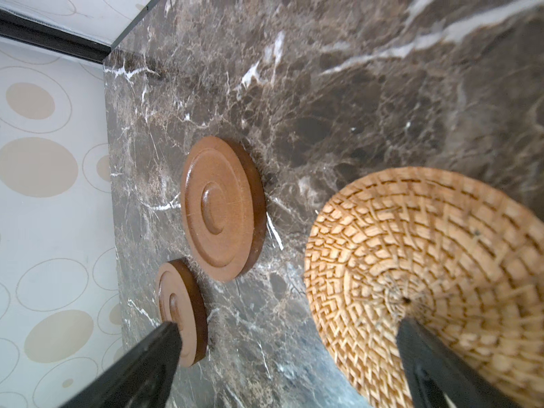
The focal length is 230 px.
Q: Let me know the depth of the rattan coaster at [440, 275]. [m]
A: 0.082 m
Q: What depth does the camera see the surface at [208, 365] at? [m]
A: 0.243 m
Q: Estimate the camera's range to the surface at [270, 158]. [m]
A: 0.150 m
